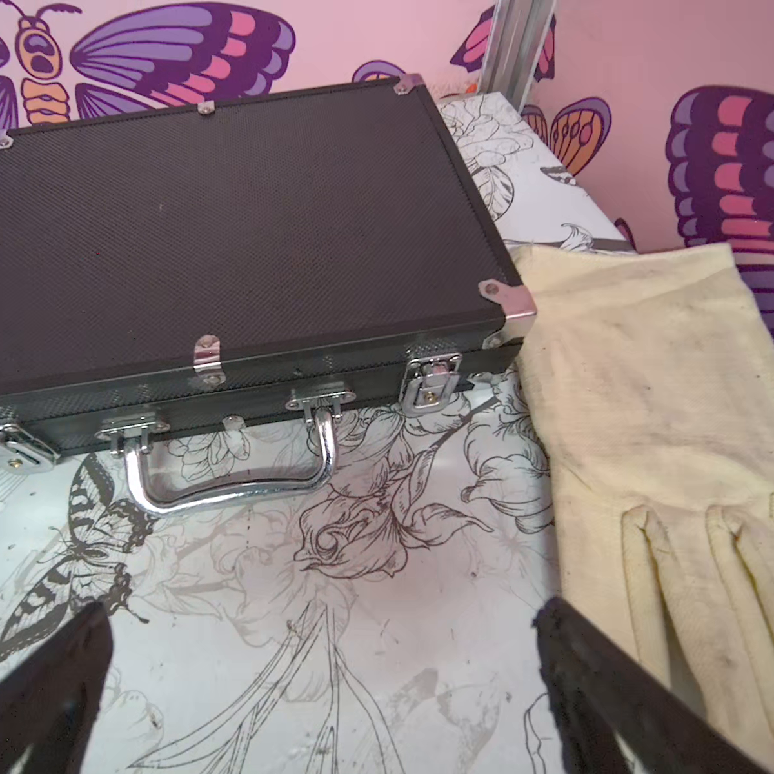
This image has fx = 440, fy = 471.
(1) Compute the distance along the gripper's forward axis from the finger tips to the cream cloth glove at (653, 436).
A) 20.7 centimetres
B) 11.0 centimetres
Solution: B)
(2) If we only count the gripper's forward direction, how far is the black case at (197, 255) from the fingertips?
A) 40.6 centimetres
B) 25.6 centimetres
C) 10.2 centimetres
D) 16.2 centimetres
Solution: D)
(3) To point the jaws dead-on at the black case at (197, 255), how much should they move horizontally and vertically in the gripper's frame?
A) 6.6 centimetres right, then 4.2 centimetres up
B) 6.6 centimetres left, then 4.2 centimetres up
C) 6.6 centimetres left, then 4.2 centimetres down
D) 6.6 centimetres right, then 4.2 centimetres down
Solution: B)
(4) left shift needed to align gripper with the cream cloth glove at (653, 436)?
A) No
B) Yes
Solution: A)
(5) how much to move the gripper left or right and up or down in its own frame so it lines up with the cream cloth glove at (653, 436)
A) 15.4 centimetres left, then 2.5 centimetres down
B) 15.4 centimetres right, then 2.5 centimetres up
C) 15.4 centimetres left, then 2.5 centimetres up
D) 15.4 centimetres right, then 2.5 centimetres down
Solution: D)
